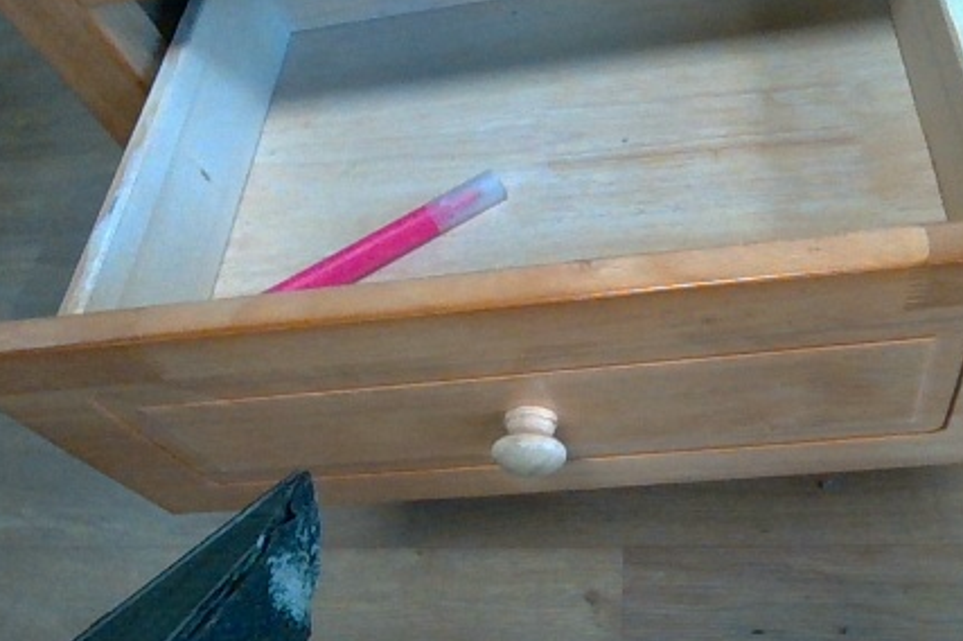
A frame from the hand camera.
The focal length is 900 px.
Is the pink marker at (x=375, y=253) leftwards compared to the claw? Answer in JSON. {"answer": true}
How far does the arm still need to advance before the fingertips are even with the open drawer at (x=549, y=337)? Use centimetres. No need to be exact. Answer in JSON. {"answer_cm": 15}
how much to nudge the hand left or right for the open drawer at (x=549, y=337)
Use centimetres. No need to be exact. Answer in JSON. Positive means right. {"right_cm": -2}
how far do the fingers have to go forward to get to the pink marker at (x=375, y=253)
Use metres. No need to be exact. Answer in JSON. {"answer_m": 0.28}
